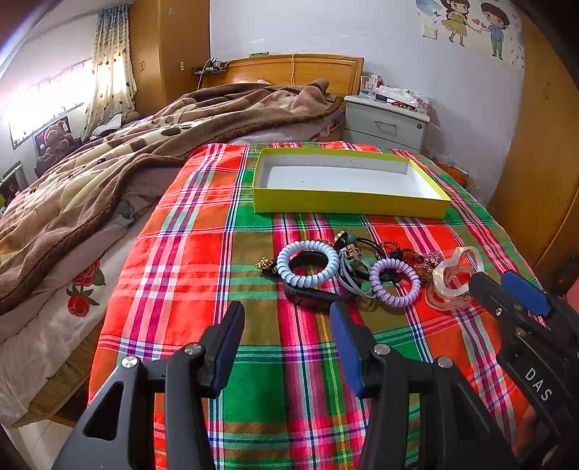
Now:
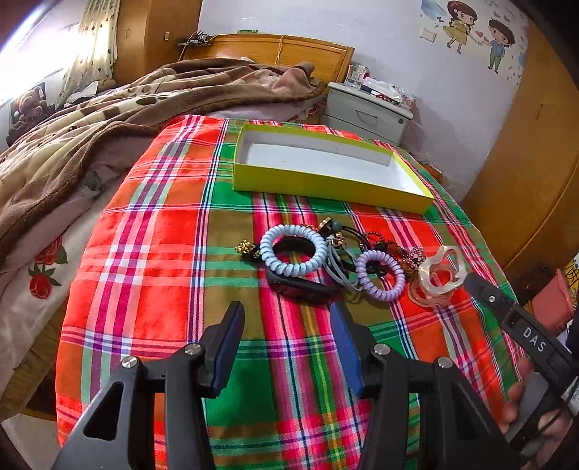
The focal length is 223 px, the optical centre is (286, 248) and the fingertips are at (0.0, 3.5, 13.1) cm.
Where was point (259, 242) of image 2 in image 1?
[276, 258]
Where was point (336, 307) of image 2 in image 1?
[336, 310]
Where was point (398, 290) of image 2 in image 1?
[412, 295]
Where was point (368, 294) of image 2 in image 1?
[382, 301]
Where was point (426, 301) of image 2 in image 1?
[443, 305]
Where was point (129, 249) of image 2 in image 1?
[161, 270]
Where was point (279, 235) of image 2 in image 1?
[295, 251]
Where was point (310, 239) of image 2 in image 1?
[324, 252]
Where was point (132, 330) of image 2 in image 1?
[163, 338]
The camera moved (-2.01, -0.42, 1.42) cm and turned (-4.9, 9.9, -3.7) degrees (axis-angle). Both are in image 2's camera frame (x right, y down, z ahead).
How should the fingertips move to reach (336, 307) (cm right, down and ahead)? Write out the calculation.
In image 1: (336, 310)
Lens distortion: small
Corrected for the turn = (336, 310) rotated by (4.9, -9.9, 3.7) degrees = (293, 290)
Shift in x = 293 - 336 = -43 px
Pixels from centre = 293 - 286 = 7 px
Depth = (focal length · move right - pixels from centre · move ahead) / shift = (223 · (-2.01) - 7 · 1.42) / (-43) = (-448.23 - 9.94) / (-43) = -458.17 / (-43) = 10.7 cm
Right of the camera ≈ 2.5 cm
Down from the camera ≈ 3.0 cm
Offset = (right, down, depth) - fingertips = (2.5, 3.0, 10.7) - (0.0, 3.5, 13.1) = (2.5, -0.5, -2.4) cm
Would the fingertips close on that exact spot? maybe
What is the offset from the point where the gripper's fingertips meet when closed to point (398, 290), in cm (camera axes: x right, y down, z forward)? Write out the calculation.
In image 1: (412, 295)
Lens distortion: too large to triangulate
Depth ≈ 17.2 cm
Right of the camera ≈ 9.7 cm
Down from the camera ≈ 3.6 cm
Offset = (right, down, depth) - fingertips = (9.7, 3.6, 17.2) - (0.0, 3.5, 13.1) = (9.7, 0.1, 4.1) cm
Would the fingertips close on that exact spot? no
